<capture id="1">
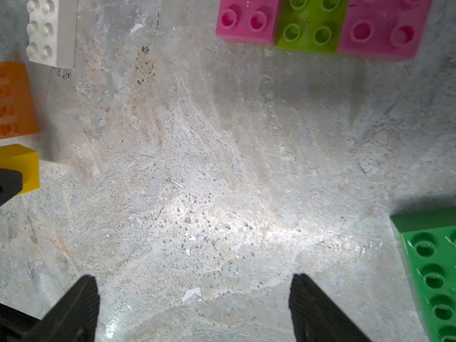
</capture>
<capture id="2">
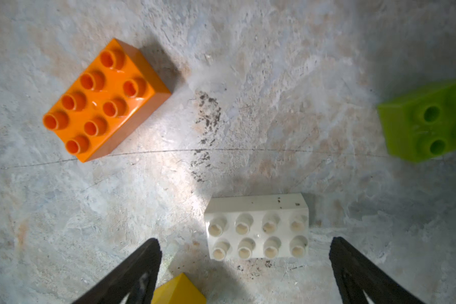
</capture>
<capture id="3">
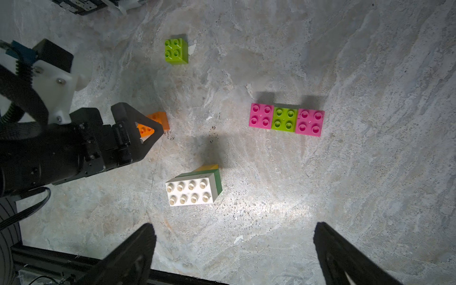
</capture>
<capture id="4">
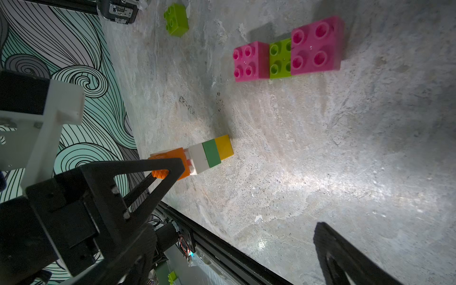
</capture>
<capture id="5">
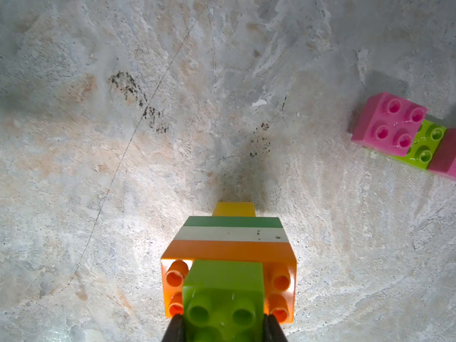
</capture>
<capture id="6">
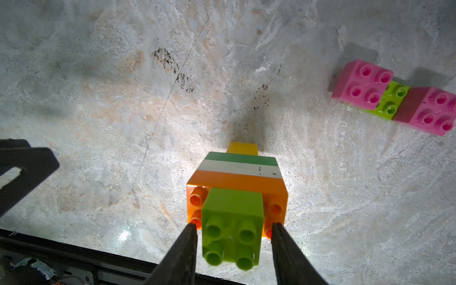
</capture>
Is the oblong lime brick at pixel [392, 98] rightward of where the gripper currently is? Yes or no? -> yes
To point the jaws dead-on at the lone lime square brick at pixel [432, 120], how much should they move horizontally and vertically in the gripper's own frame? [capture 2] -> Go 4 in to the right and 2 in up.
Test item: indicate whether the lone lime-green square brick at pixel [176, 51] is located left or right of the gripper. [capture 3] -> Pretty sure it's left.
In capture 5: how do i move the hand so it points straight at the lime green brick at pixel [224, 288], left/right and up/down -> The move is 0 in to the left and 1 in up.
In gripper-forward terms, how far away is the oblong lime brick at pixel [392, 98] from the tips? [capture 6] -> Roughly 4 in.
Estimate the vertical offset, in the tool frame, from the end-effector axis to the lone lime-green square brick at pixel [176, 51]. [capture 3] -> That's 4 in up, gripper frame.
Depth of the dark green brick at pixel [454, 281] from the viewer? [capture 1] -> The camera is 5 in from the dark green brick at pixel [454, 281].
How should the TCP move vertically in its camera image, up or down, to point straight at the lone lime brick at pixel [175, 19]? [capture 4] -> Head up to aim at the lone lime brick at pixel [175, 19].
